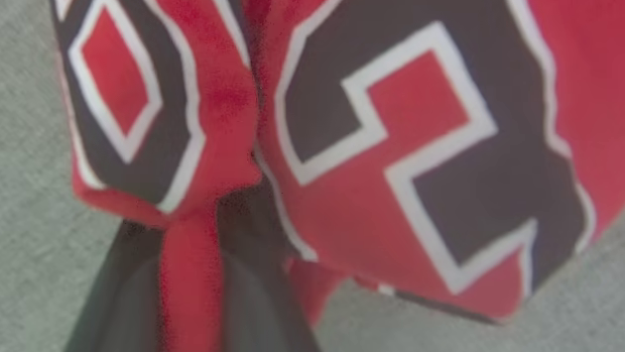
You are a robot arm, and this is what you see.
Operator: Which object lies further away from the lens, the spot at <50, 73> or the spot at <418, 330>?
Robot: spot at <418, 330>
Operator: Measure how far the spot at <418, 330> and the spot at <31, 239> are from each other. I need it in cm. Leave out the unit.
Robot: 10.5
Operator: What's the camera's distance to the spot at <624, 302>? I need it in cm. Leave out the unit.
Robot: 14.7
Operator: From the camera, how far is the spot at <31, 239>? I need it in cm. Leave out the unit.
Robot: 12.1
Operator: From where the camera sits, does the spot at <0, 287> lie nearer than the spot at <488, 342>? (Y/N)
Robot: Y.
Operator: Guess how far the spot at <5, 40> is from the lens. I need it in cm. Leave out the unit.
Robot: 11.0
